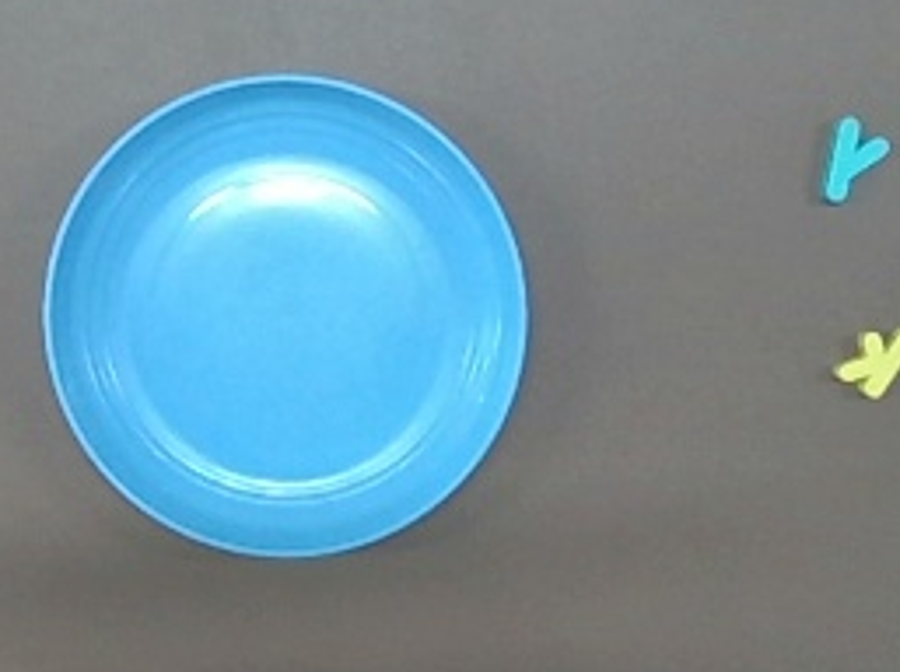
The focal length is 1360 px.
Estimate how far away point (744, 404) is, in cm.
58.3
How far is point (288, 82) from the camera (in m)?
0.54
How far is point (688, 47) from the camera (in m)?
0.56
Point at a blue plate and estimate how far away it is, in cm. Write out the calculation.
Pixel: (281, 281)
Opposite edges: (47, 316), (523, 316)
Apparent size = 523 - 47 = 476 px
Actual size ≈ 19.5 cm
Depth = focal length × actual size / apparent size = 1360 × 19.5 / 476 = 55.7 cm
